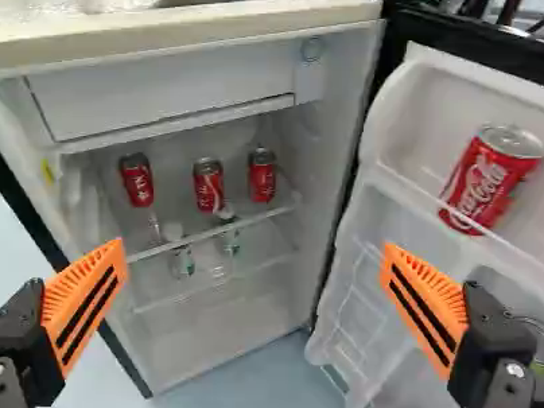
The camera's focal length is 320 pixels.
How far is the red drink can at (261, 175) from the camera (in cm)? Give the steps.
Actual span: about 11.4 cm
Endpoints: (261, 147), (261, 202)
Span in pixels = 202 - 147 = 55 px
Depth = focal length * actual span / span in pixels = 320 * 11.4 / 55 = 66.3 cm
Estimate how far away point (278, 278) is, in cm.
90.5
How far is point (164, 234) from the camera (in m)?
0.645
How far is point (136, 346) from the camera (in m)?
0.616
